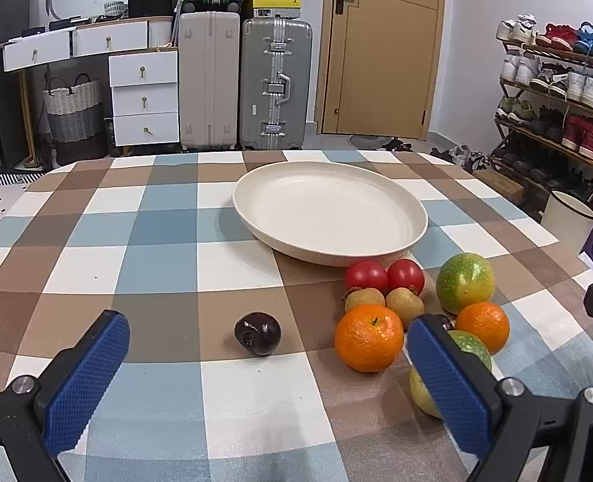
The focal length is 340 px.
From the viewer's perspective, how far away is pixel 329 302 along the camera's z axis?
0.970 ft

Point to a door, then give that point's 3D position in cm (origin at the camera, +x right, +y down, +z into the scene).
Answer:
[385, 7], at (72.6, -176.4, 205.2)

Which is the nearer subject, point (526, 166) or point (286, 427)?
point (286, 427)

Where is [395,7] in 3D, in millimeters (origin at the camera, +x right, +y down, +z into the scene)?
(823, -1786, 2062)

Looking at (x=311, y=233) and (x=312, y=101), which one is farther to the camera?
(x=312, y=101)

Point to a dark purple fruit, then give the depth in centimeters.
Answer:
(257, 334), 22.3 centimeters

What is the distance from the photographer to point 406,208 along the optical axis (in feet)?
1.363

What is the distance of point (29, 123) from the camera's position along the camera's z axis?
147.2 cm

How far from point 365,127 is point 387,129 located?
21.6 centimetres

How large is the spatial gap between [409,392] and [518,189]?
185.8 centimetres

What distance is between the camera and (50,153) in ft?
5.491

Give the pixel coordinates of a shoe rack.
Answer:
(560,93)

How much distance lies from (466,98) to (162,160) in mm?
2588

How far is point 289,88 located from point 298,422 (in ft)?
5.892

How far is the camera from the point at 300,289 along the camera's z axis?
1.008 ft

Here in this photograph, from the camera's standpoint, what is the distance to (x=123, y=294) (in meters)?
0.269

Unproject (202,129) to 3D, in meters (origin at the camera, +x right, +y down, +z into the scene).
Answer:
(-0.539, -0.642, 1.809)

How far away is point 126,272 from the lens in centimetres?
29.5

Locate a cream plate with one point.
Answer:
[407,234]

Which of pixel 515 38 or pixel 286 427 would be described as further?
pixel 515 38

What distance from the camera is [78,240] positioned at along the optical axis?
12.75 inches
